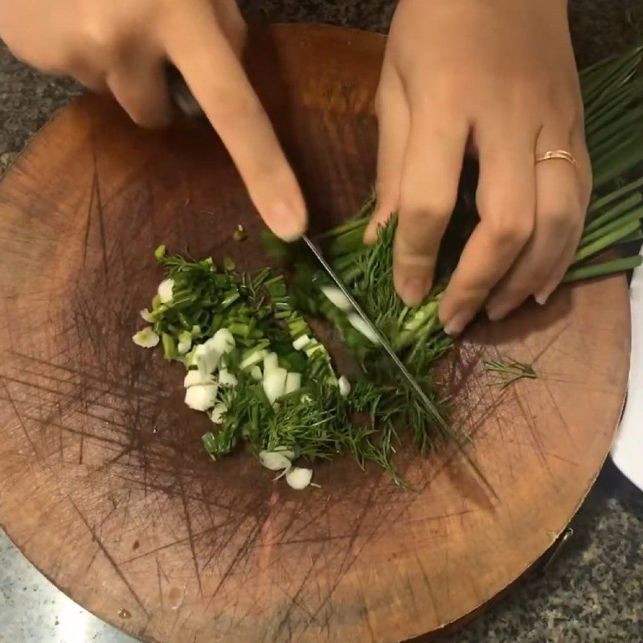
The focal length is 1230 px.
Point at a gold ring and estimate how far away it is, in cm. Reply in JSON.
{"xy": [558, 155], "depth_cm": 50.0}
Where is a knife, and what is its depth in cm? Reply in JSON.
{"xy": [431, 409], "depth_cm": 52.9}
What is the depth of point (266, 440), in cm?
53.9
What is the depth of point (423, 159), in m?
0.485
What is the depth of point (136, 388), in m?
0.548
